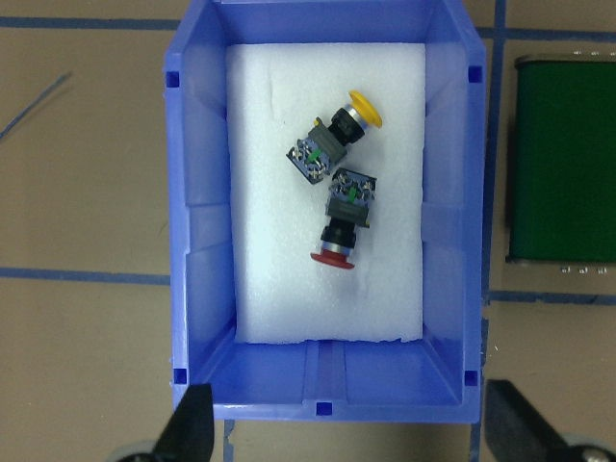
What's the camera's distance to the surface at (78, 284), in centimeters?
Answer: I'd estimate 43 centimeters.
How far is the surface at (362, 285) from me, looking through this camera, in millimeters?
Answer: 388 millimeters or so.
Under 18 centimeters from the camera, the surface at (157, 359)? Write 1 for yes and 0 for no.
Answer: 0
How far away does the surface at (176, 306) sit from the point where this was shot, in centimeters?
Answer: 29 centimeters.
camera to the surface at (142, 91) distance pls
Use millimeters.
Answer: 414 millimeters.
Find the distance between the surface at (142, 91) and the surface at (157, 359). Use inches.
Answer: ~10 inches
